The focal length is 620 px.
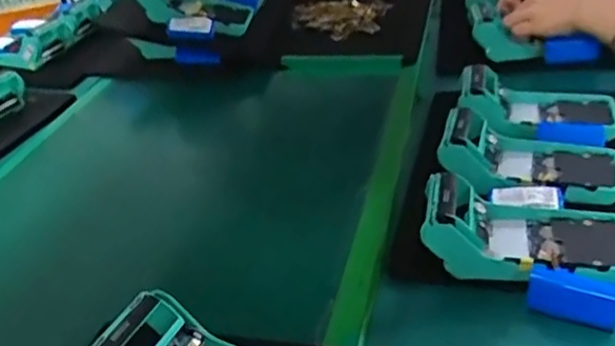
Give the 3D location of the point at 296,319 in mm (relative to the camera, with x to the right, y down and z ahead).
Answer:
(-16, 228, 967)

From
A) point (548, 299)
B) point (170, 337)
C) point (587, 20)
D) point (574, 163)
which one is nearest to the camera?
point (170, 337)

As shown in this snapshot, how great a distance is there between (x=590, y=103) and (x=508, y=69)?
183 mm

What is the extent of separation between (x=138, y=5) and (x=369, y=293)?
2.043 feet

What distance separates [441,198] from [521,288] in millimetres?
101

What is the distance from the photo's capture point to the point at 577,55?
81.8 cm

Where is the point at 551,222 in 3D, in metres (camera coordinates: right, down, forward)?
(0.218, 0.044, 0.548)

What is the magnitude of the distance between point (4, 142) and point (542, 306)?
2.420 feet

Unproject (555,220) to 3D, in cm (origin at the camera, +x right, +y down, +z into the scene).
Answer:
(22.1, 4.2, 54.7)

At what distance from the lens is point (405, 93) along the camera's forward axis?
835mm

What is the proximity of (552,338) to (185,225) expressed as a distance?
0.611 meters

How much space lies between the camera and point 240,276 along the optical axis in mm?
958

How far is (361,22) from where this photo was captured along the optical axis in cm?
99.5

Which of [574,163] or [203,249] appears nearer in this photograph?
[574,163]

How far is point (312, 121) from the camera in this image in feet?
3.055

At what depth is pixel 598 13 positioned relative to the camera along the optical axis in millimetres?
797

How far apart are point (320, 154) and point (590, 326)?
538 millimetres

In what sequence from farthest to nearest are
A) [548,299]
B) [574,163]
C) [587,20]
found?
[587,20] > [574,163] > [548,299]

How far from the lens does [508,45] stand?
85.2cm

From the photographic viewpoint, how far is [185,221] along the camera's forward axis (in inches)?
37.69

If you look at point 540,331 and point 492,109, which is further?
point 492,109

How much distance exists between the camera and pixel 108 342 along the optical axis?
40.4cm
